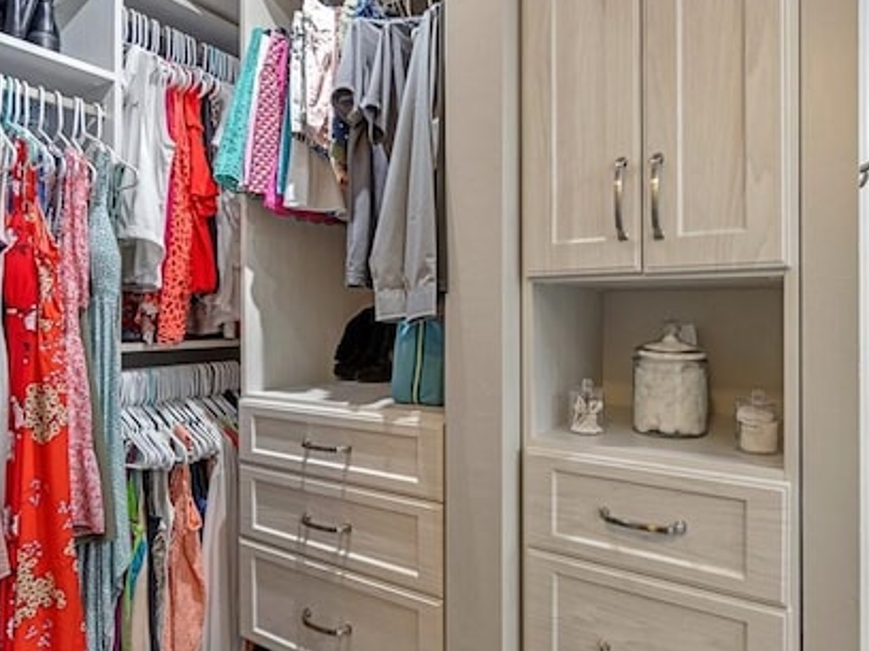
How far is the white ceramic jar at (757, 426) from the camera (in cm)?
105.5
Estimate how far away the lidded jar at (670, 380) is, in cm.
118.4
